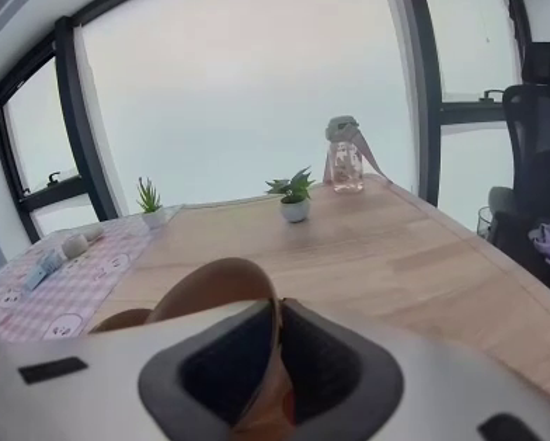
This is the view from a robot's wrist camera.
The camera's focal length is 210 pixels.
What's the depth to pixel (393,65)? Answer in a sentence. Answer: The camera is separated from pixel (393,65) by 714 millimetres.
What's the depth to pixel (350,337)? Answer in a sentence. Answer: The camera is separated from pixel (350,337) by 71 millimetres.
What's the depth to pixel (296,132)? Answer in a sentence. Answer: The camera is separated from pixel (296,132) by 859 millimetres.
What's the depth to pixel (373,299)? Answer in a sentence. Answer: The camera is separated from pixel (373,299) by 222 millimetres.
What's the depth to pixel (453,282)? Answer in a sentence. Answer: The camera is separated from pixel (453,282) by 203 millimetres.
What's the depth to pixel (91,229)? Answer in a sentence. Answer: The camera is separated from pixel (91,229) by 568 millimetres.
